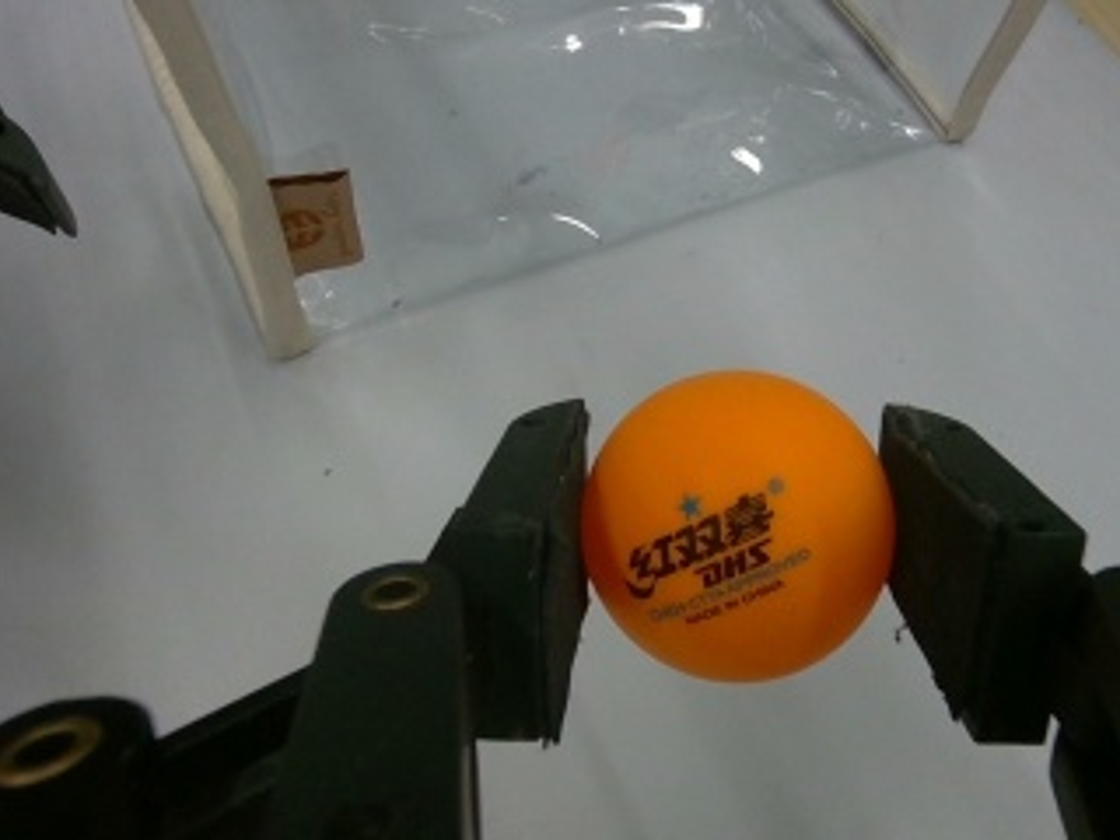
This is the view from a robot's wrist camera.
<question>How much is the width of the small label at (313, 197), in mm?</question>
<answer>15 millimetres</answer>
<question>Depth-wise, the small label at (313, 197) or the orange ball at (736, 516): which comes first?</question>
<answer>The orange ball</answer>
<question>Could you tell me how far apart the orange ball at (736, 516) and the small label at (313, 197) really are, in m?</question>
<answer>0.144 metres</answer>
